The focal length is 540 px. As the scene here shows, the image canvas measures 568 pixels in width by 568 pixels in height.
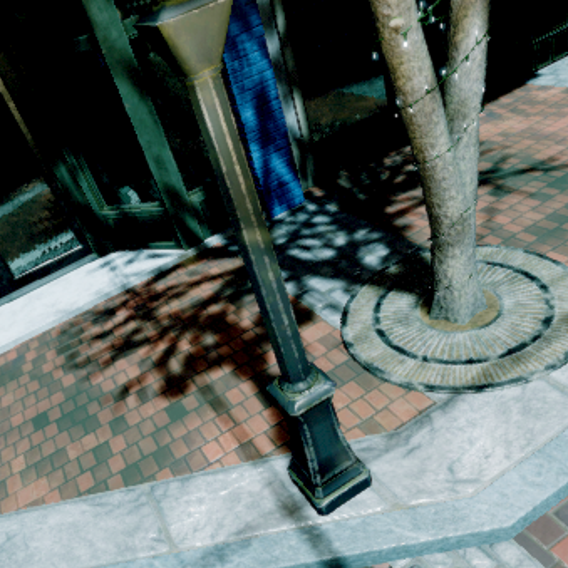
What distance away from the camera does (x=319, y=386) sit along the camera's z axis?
272 cm

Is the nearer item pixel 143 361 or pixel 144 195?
pixel 143 361

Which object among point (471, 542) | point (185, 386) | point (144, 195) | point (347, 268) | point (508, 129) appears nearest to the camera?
point (471, 542)

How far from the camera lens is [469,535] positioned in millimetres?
2761

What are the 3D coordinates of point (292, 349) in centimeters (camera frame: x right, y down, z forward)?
(4, 33, 259)

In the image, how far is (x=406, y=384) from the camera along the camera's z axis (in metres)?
3.76

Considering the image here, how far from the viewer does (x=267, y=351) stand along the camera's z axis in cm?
452

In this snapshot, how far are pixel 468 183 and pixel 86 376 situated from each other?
3610 mm

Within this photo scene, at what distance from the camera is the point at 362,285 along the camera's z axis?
491 cm

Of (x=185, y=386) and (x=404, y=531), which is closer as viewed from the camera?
(x=404, y=531)

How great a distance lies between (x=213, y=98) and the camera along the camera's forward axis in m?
1.99

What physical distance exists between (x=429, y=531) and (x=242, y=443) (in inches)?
56.2

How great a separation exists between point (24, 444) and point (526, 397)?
3.85 meters

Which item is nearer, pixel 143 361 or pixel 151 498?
pixel 151 498

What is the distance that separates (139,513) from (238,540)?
0.76 m

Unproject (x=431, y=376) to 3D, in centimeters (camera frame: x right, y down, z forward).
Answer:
(103, 67, 377)

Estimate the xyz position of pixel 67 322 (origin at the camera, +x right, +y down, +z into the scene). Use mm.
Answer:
(-2399, 453, 5808)

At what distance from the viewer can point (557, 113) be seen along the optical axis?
23.1 ft

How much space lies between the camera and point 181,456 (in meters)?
3.73

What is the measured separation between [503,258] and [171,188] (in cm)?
344

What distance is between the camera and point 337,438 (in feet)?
9.64

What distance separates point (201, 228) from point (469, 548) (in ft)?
14.9

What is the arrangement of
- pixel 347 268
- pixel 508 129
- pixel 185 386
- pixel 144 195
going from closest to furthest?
pixel 185 386 → pixel 347 268 → pixel 144 195 → pixel 508 129
